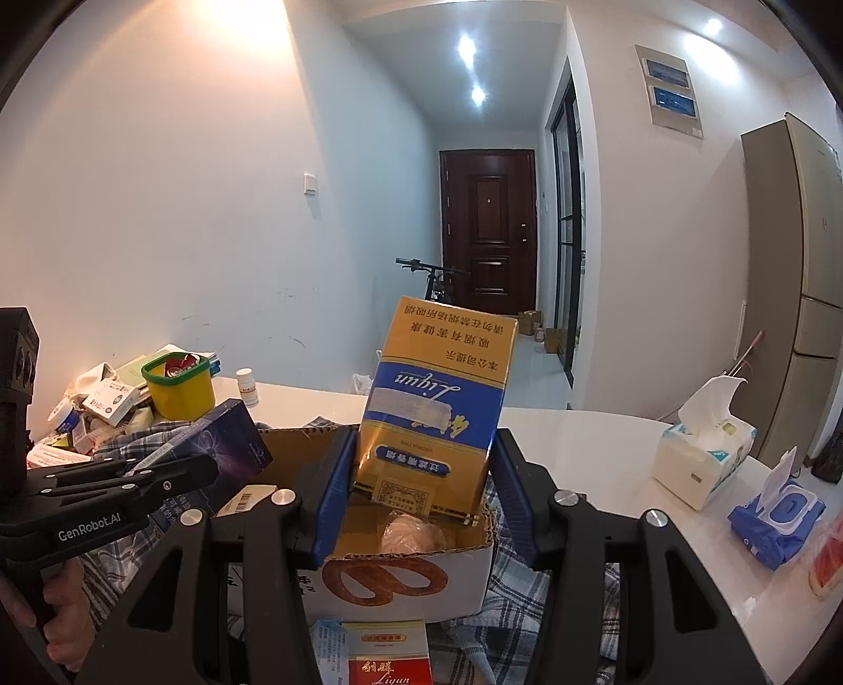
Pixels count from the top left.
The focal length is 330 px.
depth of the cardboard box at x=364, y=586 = 143 millimetres
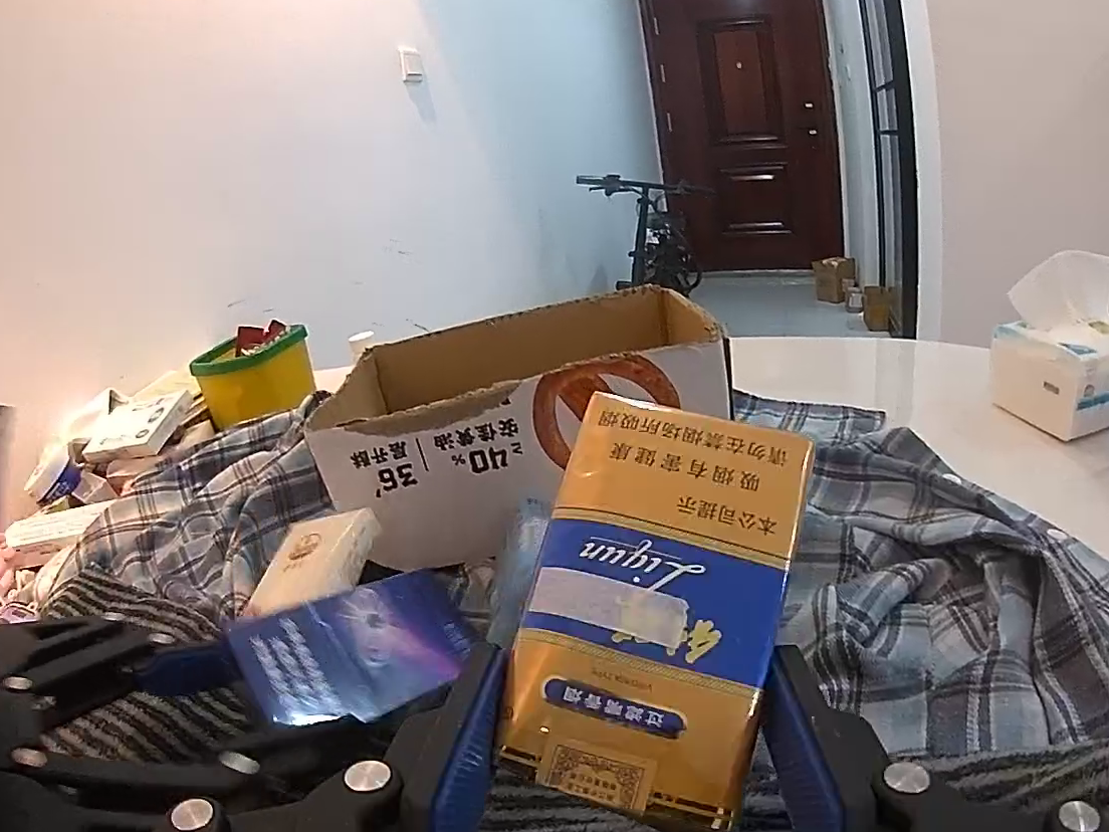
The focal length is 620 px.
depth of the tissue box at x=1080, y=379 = 332 millimetres
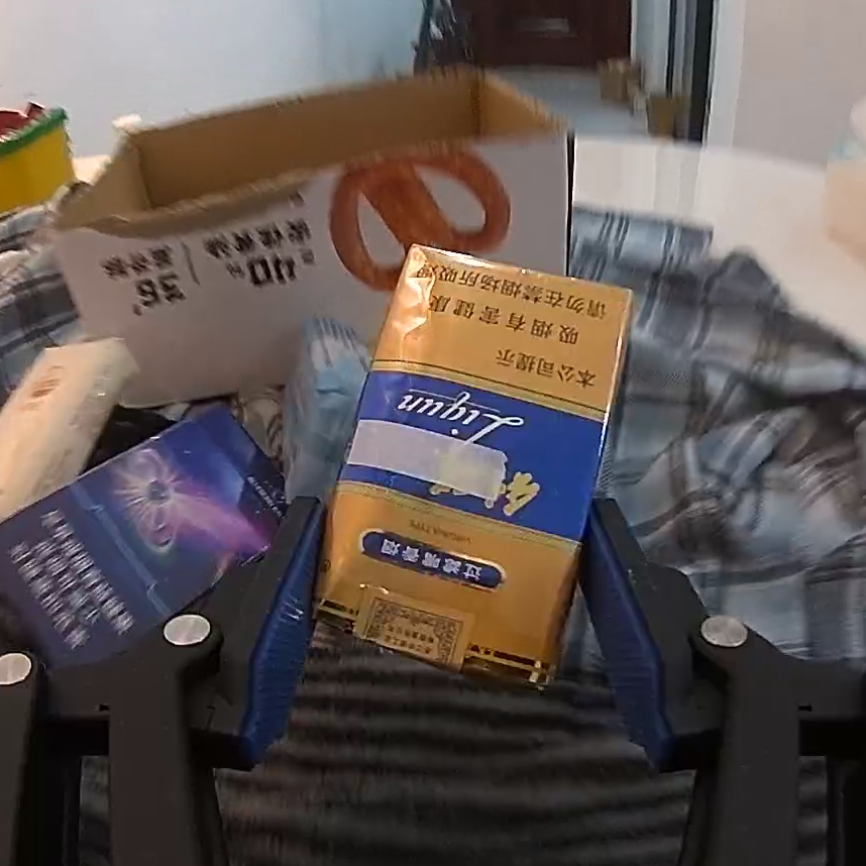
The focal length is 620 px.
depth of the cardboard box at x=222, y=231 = 220 millimetres
